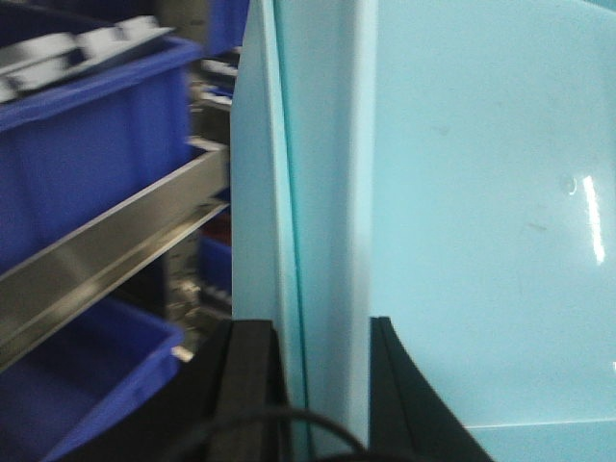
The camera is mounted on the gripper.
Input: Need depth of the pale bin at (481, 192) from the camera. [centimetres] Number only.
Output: 22.7
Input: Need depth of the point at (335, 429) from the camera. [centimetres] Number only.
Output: 10.0
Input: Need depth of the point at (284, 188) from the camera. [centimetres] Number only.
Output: 13.0
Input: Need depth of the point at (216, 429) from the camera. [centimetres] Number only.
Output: 7.4
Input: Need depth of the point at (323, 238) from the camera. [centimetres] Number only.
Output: 11.1
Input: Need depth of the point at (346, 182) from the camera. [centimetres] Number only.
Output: 10.5
